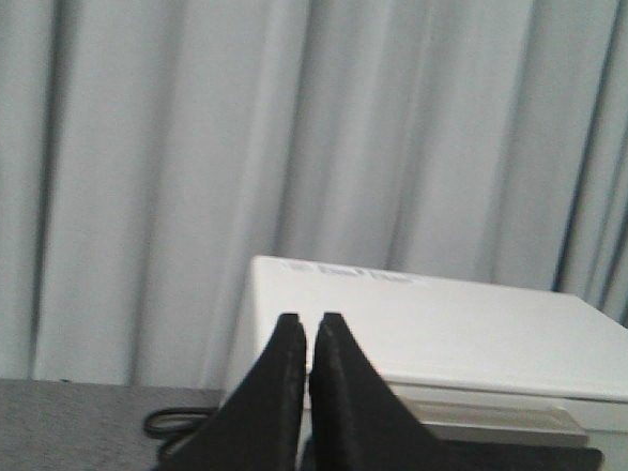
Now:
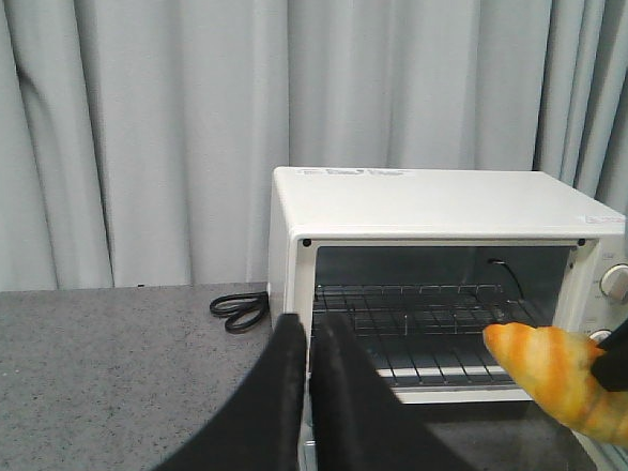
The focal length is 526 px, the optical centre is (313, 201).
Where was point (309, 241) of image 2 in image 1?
hidden
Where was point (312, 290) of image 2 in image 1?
hidden
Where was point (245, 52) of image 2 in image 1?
[237, 114]
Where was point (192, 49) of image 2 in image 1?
[174, 102]
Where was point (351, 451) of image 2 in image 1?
on the gripper
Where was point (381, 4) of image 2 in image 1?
[400, 81]
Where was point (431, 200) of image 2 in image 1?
[449, 324]
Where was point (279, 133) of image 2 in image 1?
[265, 212]
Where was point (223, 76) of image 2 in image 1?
[206, 137]
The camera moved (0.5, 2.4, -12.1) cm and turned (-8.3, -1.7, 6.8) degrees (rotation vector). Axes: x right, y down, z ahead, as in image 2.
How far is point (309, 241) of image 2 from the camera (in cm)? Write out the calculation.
Match in image 1: hidden, so can't triangulate
Depth by eye ≈ 46.7 cm
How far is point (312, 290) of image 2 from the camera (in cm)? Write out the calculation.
Match in image 1: hidden, so can't triangulate
Depth by eye ≈ 48.3 cm
